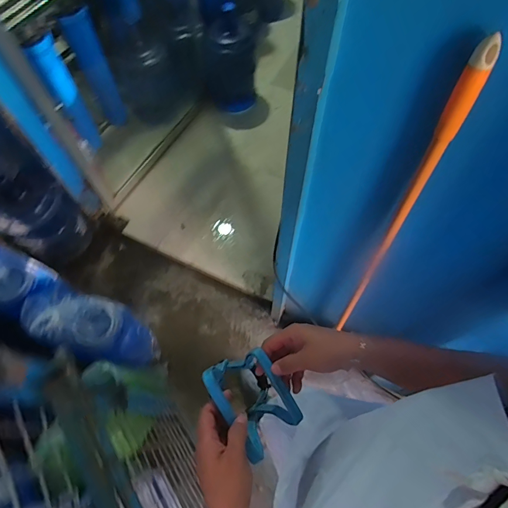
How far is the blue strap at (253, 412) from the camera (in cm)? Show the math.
Edges: (207, 369), (263, 458)
Actual size ≈ 14.2 cm
Size in pixels = sqrt((263 - 207)^2 + (458 - 369)^2) = 105 px
Focal length ≈ 340 px
Depth = focal length * actual size / size in pixels = 340 * 14.2 / 105 = 46.0 cm
